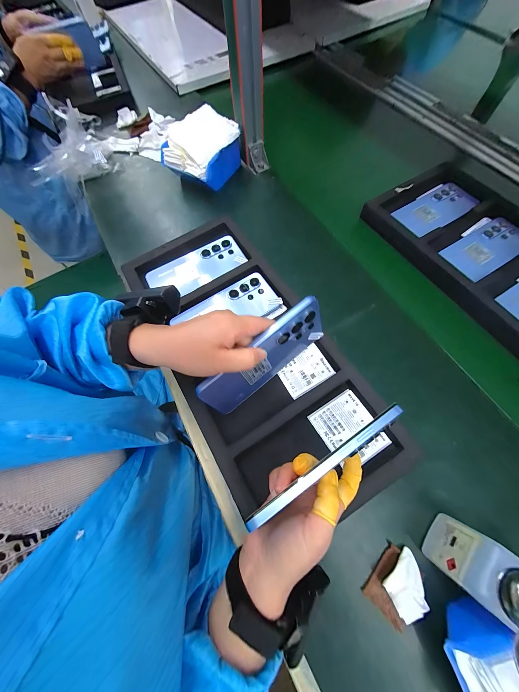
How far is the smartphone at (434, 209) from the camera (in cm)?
43.2
